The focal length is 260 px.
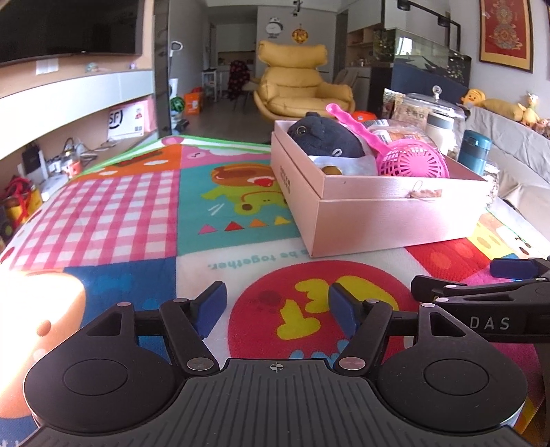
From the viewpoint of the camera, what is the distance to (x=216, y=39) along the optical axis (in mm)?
4532

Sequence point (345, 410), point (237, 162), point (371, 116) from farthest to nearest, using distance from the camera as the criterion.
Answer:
point (371, 116) → point (237, 162) → point (345, 410)

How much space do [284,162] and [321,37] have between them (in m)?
5.57

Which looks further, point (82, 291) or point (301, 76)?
point (301, 76)

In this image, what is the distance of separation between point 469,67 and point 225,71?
4.45 metres

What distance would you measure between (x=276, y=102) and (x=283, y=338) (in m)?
1.76

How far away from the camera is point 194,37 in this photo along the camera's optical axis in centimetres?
343.1

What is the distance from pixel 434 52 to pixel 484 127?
34.38 inches

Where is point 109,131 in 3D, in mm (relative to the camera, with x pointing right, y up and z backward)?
(-1247, 718, -1541)

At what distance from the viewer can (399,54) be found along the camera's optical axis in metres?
1.66

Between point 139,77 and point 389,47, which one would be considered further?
point 389,47

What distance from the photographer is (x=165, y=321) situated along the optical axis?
8.0 centimetres

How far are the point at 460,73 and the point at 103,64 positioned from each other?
298.2 centimetres

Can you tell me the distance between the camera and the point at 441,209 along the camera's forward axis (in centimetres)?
19.7

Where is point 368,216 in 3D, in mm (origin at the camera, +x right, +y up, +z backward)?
(70, 8, -185)

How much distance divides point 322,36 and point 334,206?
18.564ft

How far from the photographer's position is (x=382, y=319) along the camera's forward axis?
81 millimetres

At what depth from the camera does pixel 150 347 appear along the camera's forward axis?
12.0cm

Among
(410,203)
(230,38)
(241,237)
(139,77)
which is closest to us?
(410,203)

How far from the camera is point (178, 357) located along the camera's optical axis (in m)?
0.06

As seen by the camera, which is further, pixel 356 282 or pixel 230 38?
pixel 230 38

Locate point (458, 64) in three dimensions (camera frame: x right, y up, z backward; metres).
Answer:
(1.793, 1.595, -1.643)

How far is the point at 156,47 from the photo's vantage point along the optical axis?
1.62 m
